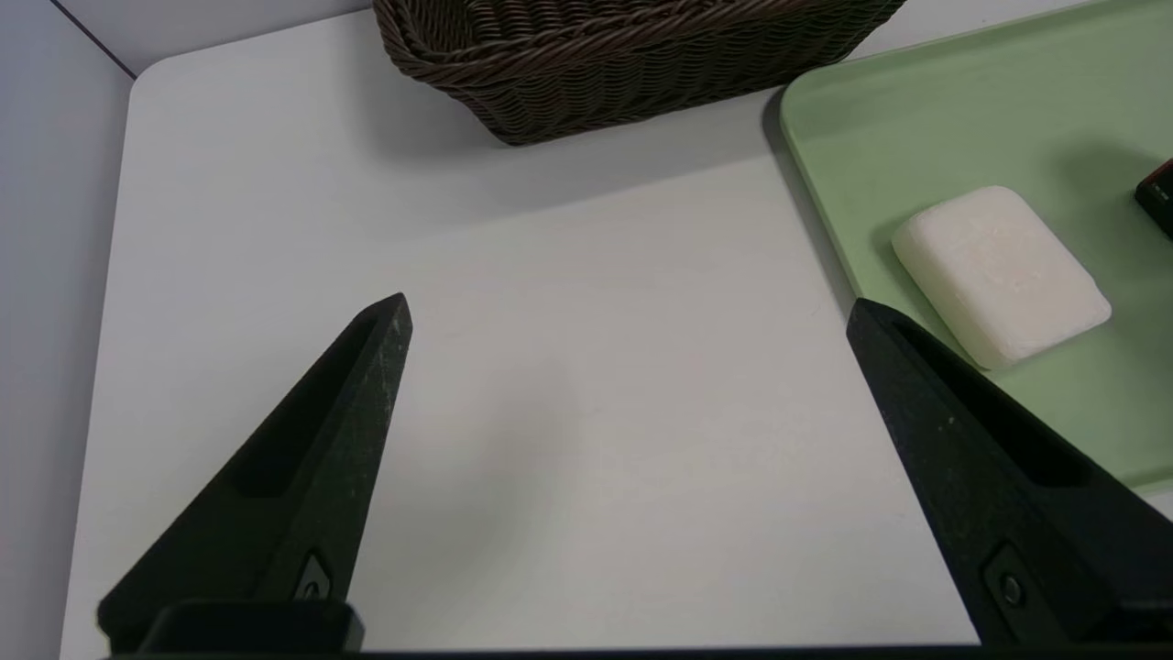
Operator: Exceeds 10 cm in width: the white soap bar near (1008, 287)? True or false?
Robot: false
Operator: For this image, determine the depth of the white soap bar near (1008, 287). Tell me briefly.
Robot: Close to 27.5 cm.
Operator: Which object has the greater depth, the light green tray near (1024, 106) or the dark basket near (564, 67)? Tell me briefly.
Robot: Looks like the light green tray.
